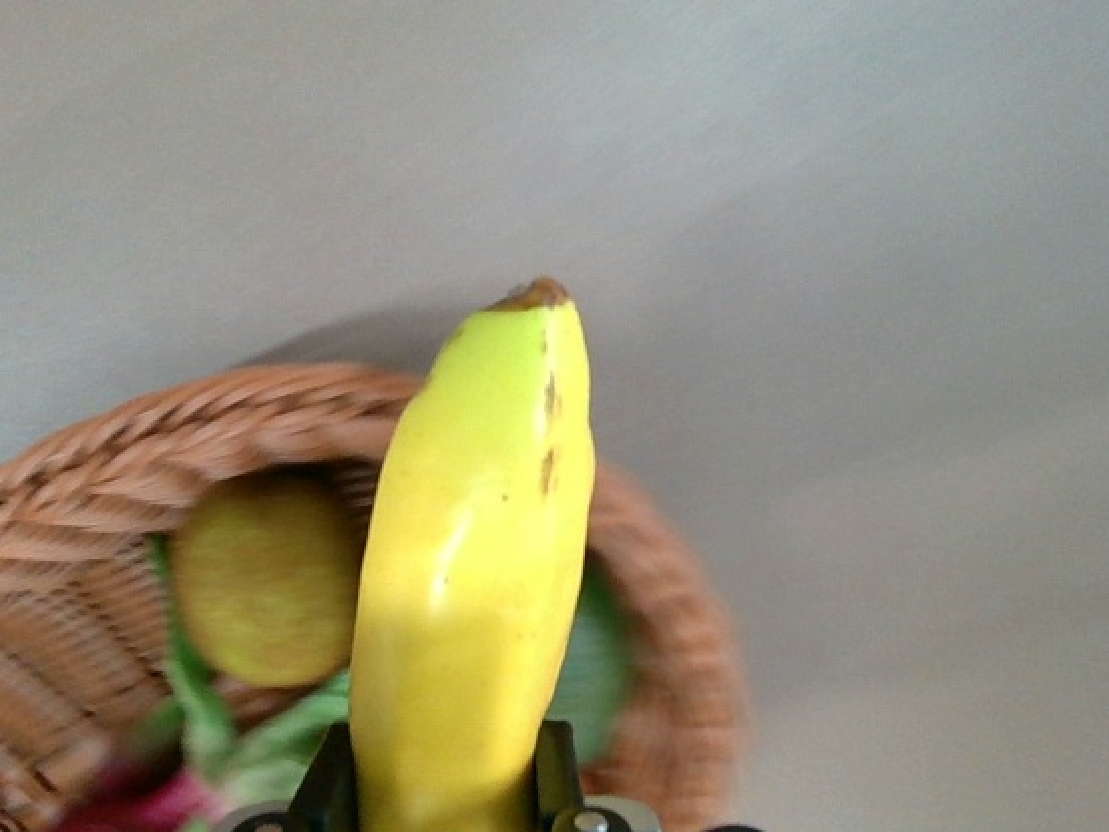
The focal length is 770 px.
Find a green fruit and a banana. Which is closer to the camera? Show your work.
Green fruit: at (265, 552), depth ~ 22.0 cm
Banana: at (482, 502), depth ~ 13.4 cm
Compare the depths: 13.4 < 22.0
Closer to the camera: banana
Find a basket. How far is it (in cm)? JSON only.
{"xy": [12, 627], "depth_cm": 27.0}
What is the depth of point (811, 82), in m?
0.242
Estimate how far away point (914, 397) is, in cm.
27.4
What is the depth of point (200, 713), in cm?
24.3
